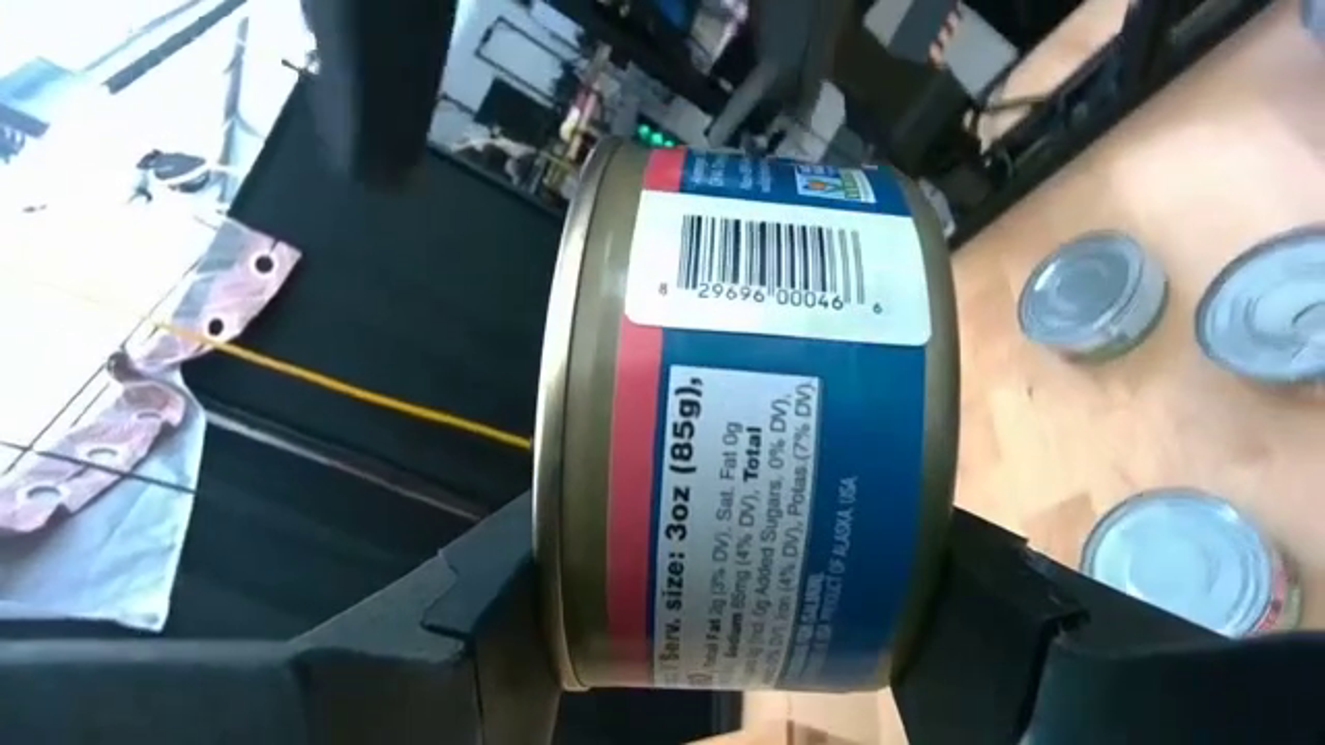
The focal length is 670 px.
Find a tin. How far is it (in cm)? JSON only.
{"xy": [748, 425], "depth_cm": 7.3}
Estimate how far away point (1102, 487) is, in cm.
42.0
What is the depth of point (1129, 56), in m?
0.529
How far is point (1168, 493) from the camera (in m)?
0.372
